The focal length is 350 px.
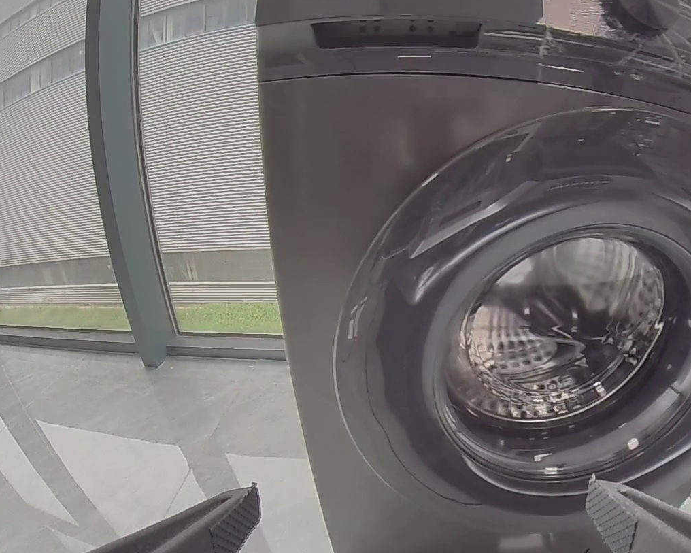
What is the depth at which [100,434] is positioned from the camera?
883 millimetres

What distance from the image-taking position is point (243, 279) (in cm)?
120.4

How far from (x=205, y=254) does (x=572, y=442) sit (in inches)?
45.92

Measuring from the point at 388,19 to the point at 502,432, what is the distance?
44.2 centimetres

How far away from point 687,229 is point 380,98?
10.88 inches

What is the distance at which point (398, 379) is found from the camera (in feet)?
0.997

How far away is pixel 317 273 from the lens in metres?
0.311

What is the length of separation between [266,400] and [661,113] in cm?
106.2

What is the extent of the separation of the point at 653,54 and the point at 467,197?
19.1cm

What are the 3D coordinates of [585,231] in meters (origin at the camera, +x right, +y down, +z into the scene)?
(0.193, -0.041, 0.248)

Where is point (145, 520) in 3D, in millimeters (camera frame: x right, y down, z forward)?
(-459, 506, 626)

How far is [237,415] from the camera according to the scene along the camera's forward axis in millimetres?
946

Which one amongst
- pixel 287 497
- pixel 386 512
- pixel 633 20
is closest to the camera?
pixel 633 20

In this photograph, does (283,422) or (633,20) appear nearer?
(633,20)

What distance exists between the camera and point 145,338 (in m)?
1.169

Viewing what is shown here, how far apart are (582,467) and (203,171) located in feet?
3.934

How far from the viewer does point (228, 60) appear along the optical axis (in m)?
0.964

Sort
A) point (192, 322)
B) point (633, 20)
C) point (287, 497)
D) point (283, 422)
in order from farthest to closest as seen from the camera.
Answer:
1. point (192, 322)
2. point (283, 422)
3. point (287, 497)
4. point (633, 20)

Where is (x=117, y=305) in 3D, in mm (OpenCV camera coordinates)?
(-913, 95, 1321)

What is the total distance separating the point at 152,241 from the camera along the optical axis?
1190 millimetres

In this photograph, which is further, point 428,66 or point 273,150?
point 273,150

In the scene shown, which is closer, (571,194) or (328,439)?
(571,194)

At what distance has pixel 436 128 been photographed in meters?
0.248
